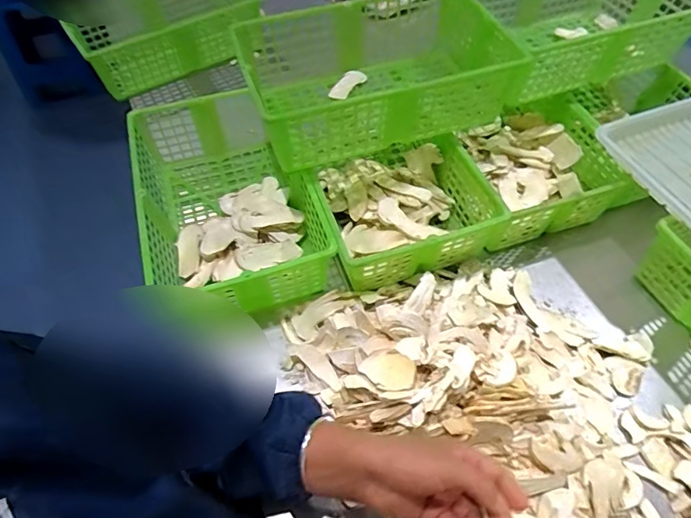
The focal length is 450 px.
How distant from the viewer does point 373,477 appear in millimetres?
367

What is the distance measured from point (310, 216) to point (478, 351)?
270 mm

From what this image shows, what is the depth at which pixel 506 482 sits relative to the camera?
0.373 m

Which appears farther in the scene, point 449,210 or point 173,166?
point 173,166

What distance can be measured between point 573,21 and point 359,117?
1.788ft

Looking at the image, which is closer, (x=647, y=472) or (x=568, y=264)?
(x=647, y=472)

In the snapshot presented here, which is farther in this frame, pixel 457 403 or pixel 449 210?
pixel 449 210

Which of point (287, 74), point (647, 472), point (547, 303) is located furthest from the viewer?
point (287, 74)

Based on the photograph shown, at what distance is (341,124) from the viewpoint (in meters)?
0.542

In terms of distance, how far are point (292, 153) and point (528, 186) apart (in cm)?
35.6

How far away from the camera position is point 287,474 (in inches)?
15.08

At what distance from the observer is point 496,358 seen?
0.506 m

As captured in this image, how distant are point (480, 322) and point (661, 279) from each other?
25.7 cm

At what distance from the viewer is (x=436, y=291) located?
567 millimetres

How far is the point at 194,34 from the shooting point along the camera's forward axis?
2.688ft

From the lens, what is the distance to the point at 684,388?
540mm

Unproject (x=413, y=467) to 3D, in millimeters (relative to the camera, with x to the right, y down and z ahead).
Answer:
(54, 166, 361)

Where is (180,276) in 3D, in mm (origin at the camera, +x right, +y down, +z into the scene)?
(-216, 23, 593)

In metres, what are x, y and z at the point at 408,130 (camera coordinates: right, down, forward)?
(0.081, -0.167, 0.589)

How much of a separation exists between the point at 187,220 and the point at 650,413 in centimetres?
64.5

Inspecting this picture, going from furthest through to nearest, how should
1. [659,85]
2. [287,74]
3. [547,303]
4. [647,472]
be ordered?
[659,85] → [287,74] → [547,303] → [647,472]

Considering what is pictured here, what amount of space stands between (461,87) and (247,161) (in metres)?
0.359

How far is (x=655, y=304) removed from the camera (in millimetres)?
616
